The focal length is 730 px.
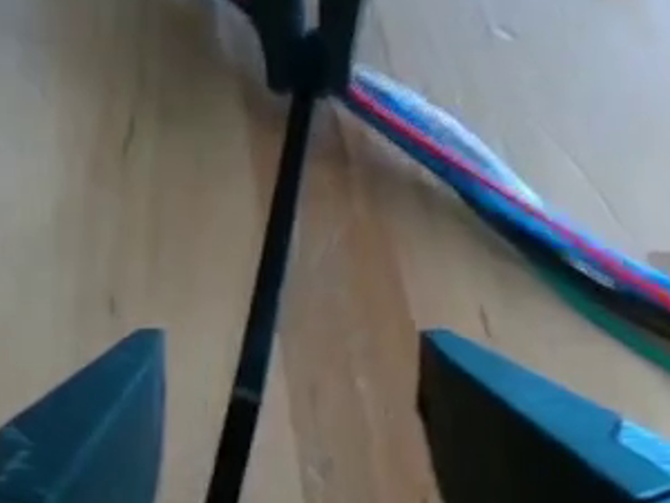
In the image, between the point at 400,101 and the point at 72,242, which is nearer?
the point at 72,242

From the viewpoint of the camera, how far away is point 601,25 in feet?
0.684

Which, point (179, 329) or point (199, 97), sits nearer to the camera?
point (179, 329)

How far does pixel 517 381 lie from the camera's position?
0.089 meters

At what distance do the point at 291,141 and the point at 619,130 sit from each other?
8.5 cm

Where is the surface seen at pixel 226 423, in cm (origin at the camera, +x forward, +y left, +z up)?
(13.4, 2.0, -3.2)

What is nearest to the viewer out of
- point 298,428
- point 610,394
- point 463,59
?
point 298,428

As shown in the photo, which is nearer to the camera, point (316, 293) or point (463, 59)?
point (316, 293)

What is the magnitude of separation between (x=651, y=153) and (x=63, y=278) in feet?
0.472

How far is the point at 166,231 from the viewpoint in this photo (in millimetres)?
148

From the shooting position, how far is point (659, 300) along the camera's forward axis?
166 millimetres

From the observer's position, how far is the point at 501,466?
84 millimetres

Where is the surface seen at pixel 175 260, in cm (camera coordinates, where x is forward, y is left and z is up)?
(14.6, 3.3, -0.2)

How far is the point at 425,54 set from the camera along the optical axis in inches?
7.40

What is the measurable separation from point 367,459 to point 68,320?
0.062 m

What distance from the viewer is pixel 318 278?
6.00 inches

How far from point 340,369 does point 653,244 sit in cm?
8.3

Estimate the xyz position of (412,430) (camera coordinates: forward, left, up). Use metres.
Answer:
(0.143, -0.014, -0.034)

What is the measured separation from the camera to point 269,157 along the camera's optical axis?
163mm

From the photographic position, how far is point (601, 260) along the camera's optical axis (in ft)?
0.548

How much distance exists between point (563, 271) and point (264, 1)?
87 millimetres

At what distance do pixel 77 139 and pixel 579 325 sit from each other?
115 mm

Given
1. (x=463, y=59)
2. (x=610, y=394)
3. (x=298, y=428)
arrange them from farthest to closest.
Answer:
(x=463, y=59)
(x=610, y=394)
(x=298, y=428)
